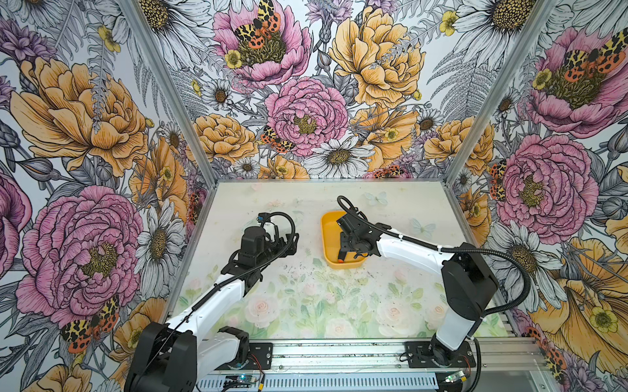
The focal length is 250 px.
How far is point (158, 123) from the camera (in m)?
0.869
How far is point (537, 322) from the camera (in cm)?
77.9
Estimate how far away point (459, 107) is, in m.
0.989
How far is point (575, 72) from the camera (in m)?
0.658
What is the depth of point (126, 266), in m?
0.722
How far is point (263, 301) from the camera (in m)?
0.864
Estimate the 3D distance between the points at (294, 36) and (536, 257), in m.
1.043
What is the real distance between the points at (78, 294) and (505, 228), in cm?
128.8
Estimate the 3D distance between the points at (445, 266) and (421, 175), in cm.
88.5
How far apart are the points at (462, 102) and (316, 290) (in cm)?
91.3
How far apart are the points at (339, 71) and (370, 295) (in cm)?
80.6
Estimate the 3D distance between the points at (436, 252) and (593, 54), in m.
0.648
